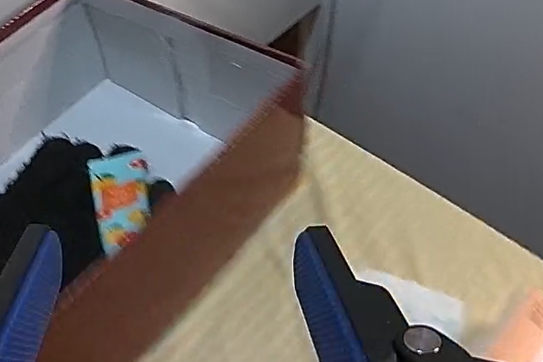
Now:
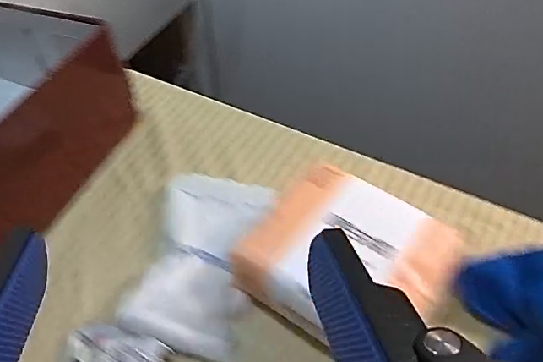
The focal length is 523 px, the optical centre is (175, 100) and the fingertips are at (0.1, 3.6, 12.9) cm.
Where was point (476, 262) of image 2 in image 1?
out of view
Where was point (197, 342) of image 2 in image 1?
out of view
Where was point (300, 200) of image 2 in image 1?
[519, 341]
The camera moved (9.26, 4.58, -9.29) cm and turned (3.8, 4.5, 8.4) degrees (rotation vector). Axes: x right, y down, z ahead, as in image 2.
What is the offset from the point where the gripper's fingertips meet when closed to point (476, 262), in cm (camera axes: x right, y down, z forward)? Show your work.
Match in image 1: out of view, so can't triangulate
Estimated depth ≈ 26.4 cm
Right of the camera ≈ 18.0 cm
Down from the camera ≈ 9.7 cm
Offset = (right, down, depth) - fingertips = (18.0, 9.7, 26.4) - (0.1, 3.6, 12.9) = (17.9, 6.1, 13.5) cm
Between the fingers? no
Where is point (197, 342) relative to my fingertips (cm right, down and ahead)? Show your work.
Match in image 1: out of view, so can't triangulate
Estimated depth ≈ 27.0 cm
Right of the camera ≈ 1.2 cm
Down from the camera ≈ 13.5 cm
Offset = (right, down, depth) - fingertips = (1.2, 13.5, 27.0) - (0.1, 3.6, 12.9) = (1.1, 9.9, 14.1) cm
Between the fingers? no
